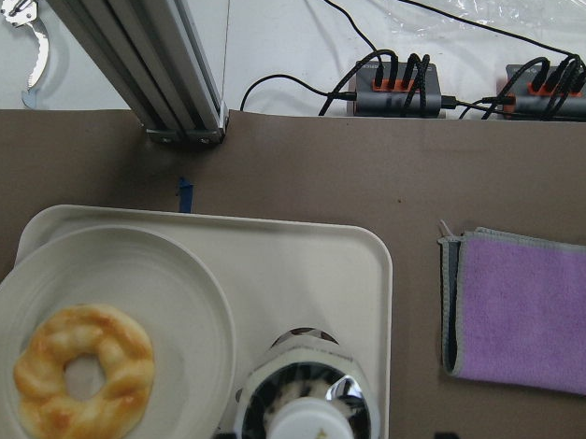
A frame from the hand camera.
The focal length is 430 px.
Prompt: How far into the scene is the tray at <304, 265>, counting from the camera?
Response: 0.361m

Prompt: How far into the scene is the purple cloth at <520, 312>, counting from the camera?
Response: 0.340m

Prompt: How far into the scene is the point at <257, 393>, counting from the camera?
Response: 0.192m

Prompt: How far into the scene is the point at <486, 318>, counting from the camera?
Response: 0.340m

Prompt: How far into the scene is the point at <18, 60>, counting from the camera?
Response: 0.525m

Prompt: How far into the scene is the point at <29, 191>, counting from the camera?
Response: 0.379m

